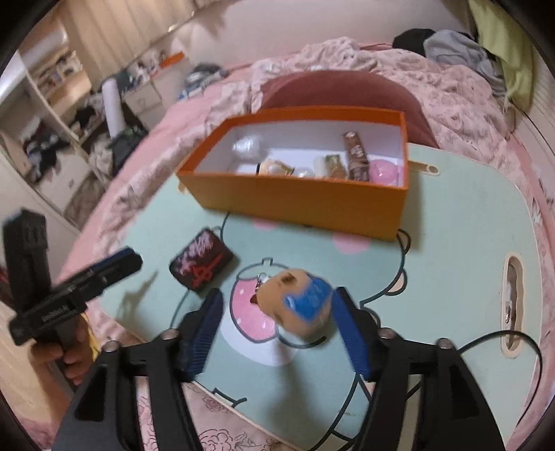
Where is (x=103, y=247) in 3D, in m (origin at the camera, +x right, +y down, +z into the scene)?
(-0.413, 0.029, 0.382)

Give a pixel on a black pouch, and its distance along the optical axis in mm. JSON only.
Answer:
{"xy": [201, 263], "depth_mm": 186}

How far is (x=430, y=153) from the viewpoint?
0.215 meters

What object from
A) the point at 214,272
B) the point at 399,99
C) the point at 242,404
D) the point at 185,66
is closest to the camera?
the point at 242,404

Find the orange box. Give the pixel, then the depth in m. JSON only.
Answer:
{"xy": [298, 201], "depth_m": 0.178}

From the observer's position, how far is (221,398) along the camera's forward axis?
0.455ft

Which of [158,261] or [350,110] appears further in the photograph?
[158,261]

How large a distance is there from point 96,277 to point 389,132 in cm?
32.0

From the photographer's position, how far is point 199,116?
0.870 meters

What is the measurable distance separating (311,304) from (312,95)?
11.79 inches

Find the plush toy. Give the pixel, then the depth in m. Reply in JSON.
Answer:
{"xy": [300, 305], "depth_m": 0.130}

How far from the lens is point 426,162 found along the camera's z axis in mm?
209

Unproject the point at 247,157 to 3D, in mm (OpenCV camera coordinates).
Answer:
(-43, -113, 292)

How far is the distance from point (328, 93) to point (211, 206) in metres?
0.240

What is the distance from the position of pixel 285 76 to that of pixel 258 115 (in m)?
0.229

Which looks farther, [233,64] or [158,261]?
[233,64]

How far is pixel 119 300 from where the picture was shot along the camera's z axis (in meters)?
0.236

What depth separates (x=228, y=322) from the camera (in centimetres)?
17.8

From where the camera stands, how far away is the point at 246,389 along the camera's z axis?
14.0 cm

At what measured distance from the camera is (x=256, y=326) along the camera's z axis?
0.556 ft
